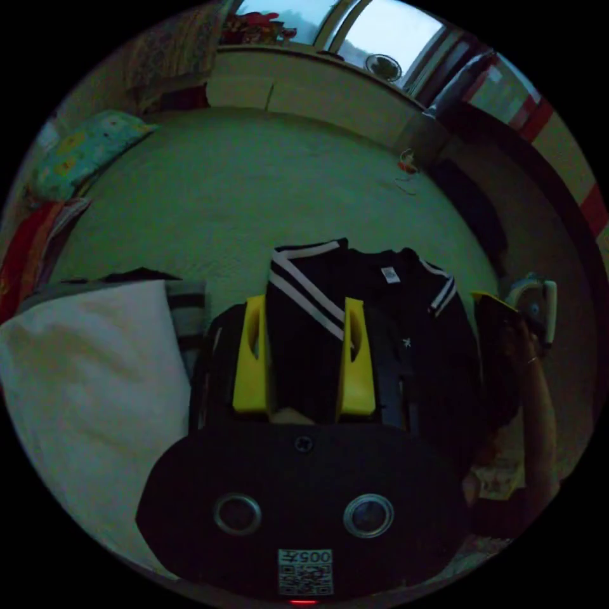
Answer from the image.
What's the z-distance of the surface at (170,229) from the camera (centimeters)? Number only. 27.9
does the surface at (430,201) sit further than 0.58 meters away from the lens Yes.
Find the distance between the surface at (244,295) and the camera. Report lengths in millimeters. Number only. 284
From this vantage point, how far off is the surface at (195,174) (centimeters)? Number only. 35.1
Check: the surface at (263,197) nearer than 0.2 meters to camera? No.
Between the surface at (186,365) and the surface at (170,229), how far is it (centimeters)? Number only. 29.5
